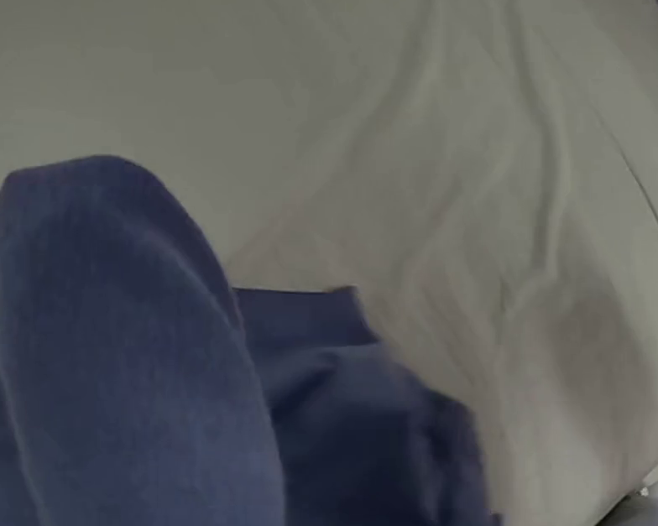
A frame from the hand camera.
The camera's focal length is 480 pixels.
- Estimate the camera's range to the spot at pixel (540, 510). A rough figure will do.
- Looks like 23 cm.
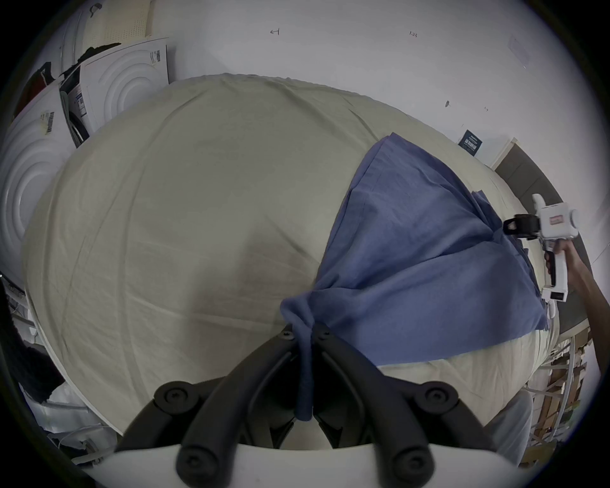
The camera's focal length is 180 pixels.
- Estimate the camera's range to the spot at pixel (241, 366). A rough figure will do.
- Looks like 6 cm.
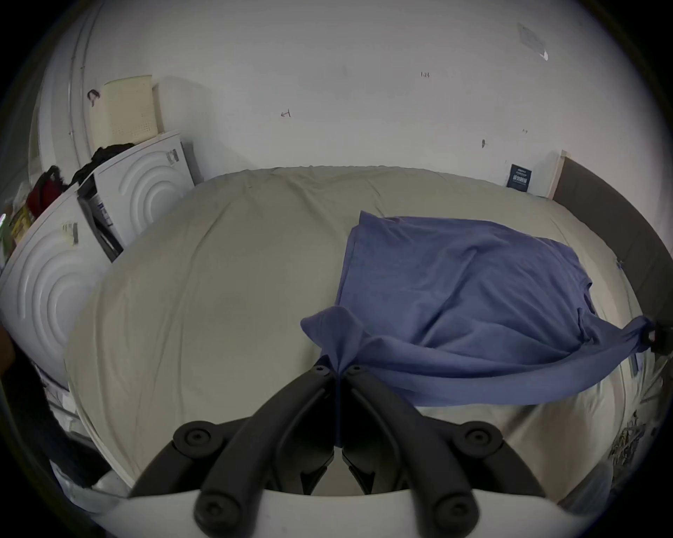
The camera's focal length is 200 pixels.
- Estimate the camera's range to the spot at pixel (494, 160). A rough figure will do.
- Looks like 73 cm.
